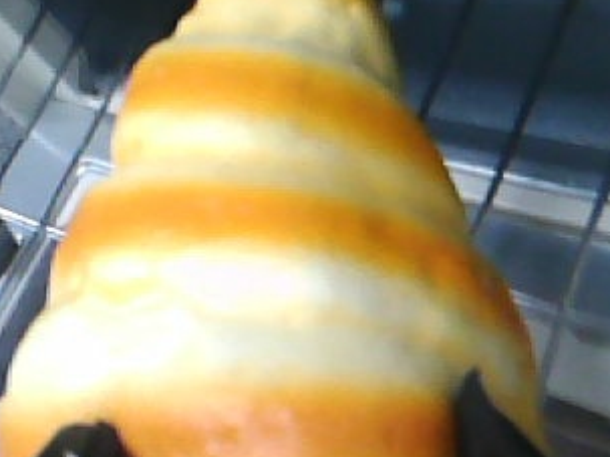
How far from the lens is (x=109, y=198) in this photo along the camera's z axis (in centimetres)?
11.5

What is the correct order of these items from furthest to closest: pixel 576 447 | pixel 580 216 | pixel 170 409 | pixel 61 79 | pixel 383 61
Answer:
pixel 61 79 > pixel 580 216 > pixel 576 447 > pixel 383 61 > pixel 170 409

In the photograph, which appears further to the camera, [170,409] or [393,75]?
[393,75]

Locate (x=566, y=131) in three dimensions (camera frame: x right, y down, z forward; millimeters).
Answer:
(68, -25, 260)

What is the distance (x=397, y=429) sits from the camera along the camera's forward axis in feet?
0.329

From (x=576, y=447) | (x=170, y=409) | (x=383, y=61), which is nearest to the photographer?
(x=170, y=409)

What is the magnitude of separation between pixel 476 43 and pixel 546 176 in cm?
5.5

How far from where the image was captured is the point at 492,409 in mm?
104

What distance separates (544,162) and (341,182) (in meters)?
0.152

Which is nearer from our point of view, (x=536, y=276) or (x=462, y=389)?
(x=462, y=389)

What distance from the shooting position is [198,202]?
0.108 metres

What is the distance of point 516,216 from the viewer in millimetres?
243

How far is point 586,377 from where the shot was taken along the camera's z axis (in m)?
0.221

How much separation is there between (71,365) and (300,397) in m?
0.026

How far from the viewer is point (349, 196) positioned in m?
0.112

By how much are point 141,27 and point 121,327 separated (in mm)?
228

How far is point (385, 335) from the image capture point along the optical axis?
0.104 meters

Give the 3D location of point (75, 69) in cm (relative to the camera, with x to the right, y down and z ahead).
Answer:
(-7.3, -5.1, 31.4)

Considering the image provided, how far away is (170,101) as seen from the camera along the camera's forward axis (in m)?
0.121

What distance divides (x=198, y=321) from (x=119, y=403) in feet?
0.037

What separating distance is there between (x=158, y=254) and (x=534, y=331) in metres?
0.143

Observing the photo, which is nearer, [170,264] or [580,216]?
[170,264]

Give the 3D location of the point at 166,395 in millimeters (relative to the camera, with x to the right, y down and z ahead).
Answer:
(-14, 16, 97)
